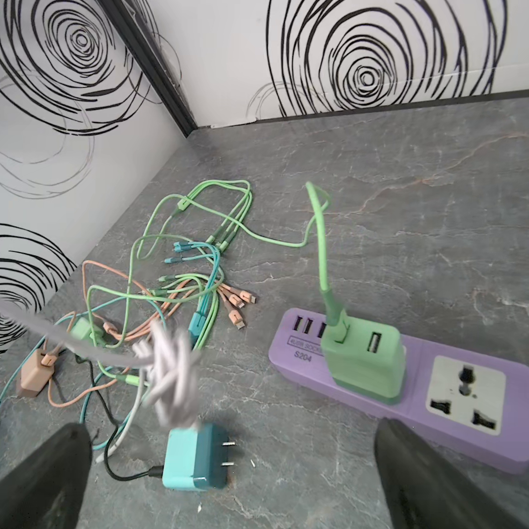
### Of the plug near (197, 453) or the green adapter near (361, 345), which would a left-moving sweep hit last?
the plug

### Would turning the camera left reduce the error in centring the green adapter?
no

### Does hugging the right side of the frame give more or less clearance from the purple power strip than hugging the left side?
less

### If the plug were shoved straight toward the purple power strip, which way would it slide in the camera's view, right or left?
right

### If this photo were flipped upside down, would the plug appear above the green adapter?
yes

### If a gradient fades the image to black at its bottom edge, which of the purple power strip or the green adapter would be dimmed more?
the purple power strip

